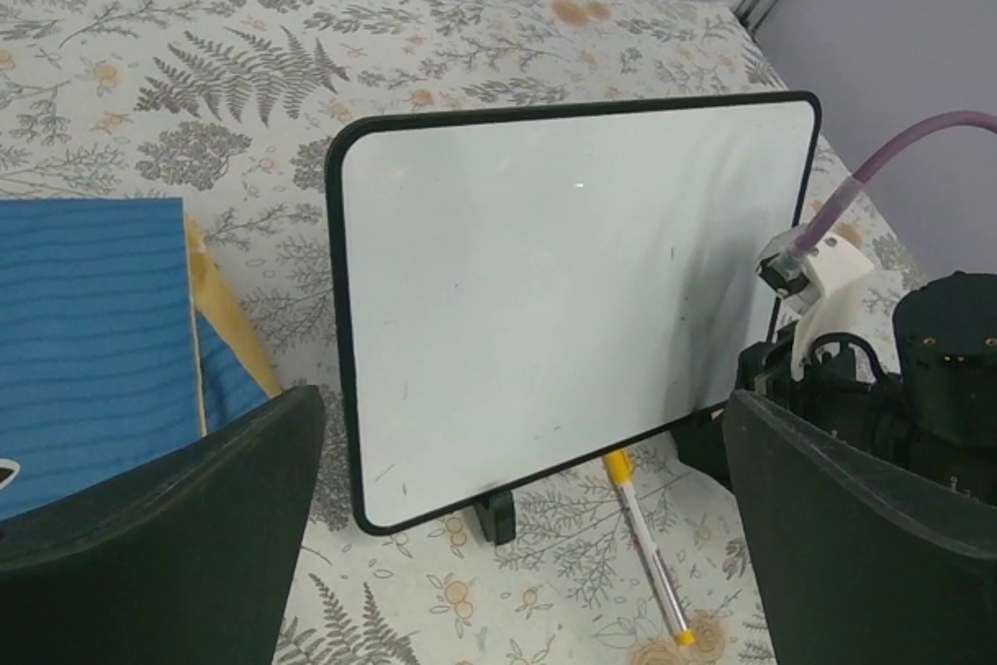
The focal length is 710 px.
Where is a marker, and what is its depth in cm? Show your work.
Position in the image: (618, 462)
Opposite edges: (614, 453), (683, 644)
Apparent size = sqrt((683 - 614)^2 + (644 - 453)^2) = 203 px
Actual size ≈ 11.8 cm
Distance = focal length * actual size / apparent size = 710 * 11.8 / 203 = 41.3 cm
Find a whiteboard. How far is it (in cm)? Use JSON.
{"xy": [550, 233], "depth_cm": 33.8}
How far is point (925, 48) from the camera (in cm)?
73.8
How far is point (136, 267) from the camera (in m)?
0.381
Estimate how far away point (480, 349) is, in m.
0.344
